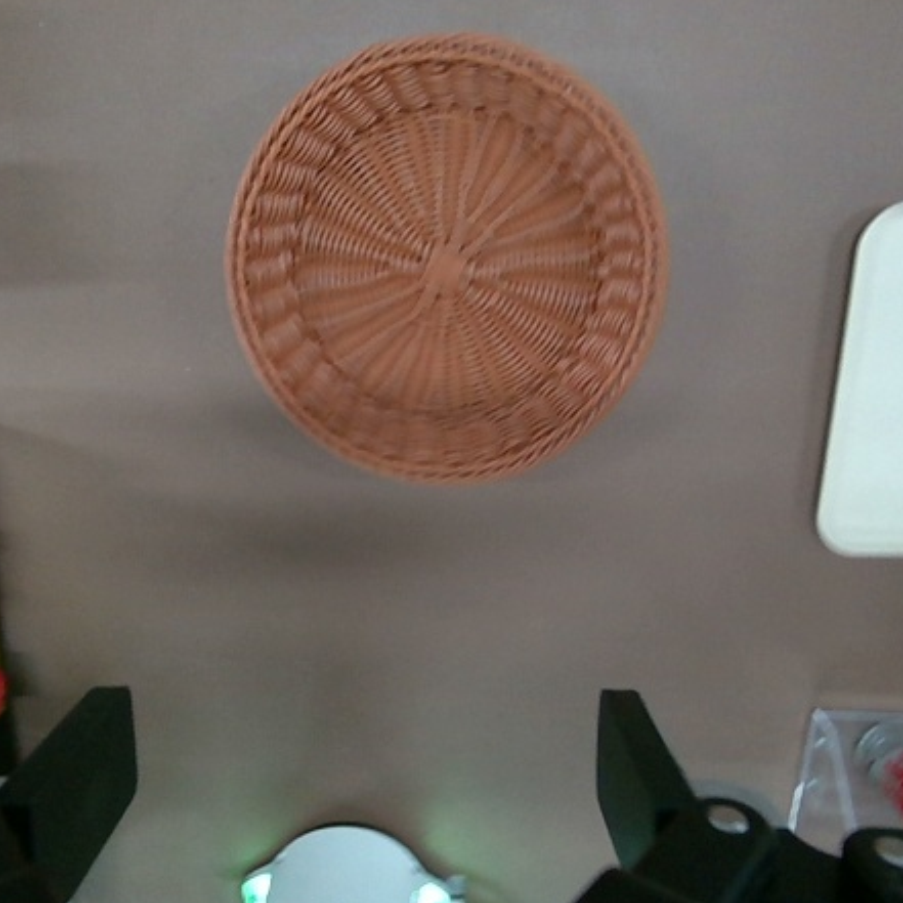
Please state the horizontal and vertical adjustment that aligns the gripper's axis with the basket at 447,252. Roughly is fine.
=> Right 1 in and up 5 in
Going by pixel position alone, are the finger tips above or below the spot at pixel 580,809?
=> Above
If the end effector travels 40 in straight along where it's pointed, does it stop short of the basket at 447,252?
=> No
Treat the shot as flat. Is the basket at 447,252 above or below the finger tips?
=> Above
